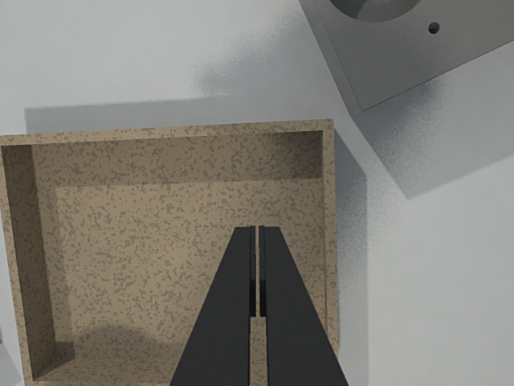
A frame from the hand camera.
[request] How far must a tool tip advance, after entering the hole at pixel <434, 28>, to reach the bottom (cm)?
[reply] 0.8
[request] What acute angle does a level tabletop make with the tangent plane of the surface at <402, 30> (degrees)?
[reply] 0
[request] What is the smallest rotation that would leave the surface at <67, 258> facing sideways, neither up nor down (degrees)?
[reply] 90
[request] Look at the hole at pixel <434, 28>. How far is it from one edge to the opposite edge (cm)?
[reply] 0.5
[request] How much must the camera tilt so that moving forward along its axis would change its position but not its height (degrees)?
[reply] 80
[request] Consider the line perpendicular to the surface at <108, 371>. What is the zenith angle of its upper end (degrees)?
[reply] 90
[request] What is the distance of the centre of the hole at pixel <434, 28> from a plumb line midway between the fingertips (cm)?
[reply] 10.5
